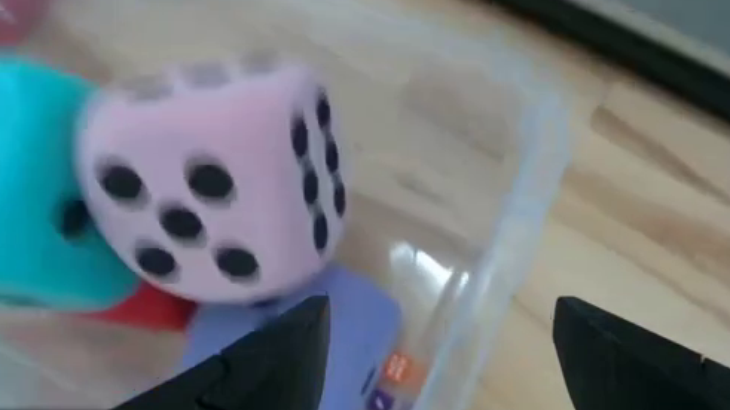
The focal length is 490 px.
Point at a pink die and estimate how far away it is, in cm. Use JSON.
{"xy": [210, 156], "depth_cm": 15.9}
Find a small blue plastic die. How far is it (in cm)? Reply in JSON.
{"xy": [15, 250], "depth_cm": 15.8}
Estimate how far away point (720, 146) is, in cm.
30.9
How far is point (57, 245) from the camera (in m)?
0.167
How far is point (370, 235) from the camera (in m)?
0.310
